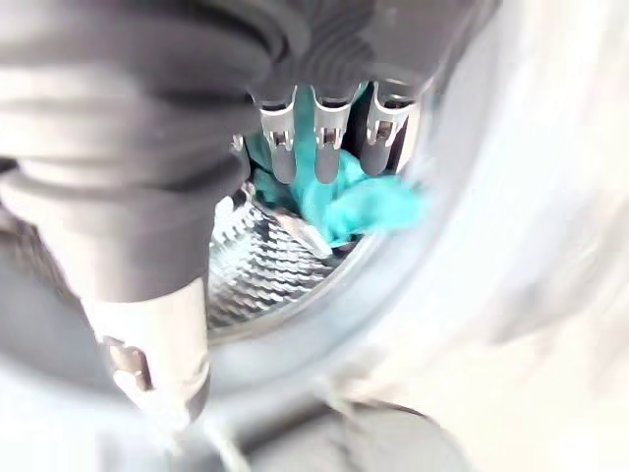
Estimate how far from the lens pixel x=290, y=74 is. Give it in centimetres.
The camera is 7.7 centimetres from pixel x=290, y=74.

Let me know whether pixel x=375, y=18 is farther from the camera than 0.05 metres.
yes

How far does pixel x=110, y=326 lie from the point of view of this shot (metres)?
I'd say 0.061 metres.

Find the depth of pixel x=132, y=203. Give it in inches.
Maybe 1.8 inches.

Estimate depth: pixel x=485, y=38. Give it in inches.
It's about 7.2 inches away.

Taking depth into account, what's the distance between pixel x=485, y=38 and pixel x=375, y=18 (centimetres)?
Close to 17.2 centimetres.

